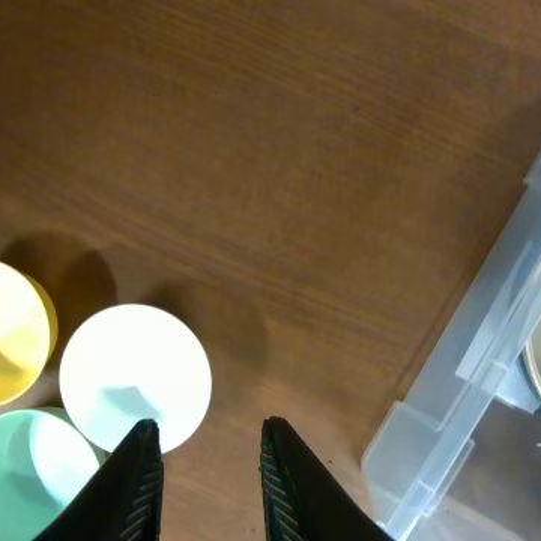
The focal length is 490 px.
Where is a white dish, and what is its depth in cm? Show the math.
Pixel: (136, 373)
Edges: (60, 378), (211, 378)
Size in the image = 211 - 60 = 151 px
Real size: about 12.1 cm
Depth = focal length * real size / size in the image = 490 * 12.1 / 151 = 39.3 cm
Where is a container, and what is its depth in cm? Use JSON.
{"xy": [477, 472], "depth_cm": 40.3}
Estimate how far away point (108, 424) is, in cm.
41.0
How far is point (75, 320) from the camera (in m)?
0.430
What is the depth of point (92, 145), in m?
0.423
